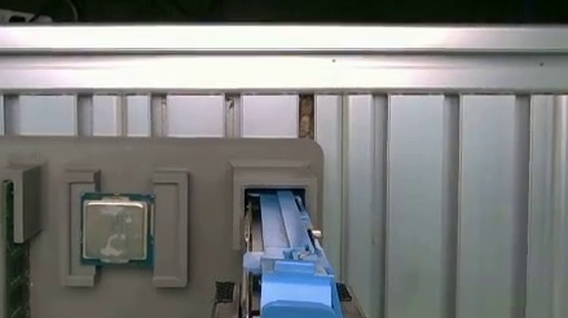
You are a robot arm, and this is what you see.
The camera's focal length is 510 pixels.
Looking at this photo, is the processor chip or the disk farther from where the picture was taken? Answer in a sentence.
Of the pair the processor chip and the disk, the one farther out is the processor chip.
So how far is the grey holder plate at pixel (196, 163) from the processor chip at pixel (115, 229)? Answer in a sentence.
The grey holder plate and the processor chip sit about 52 mm from each other.
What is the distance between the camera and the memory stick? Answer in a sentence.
Seen from the camera, the memory stick lies at a depth of 250 mm.
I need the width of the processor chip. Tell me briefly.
Measured across, the processor chip comes to 36 mm.
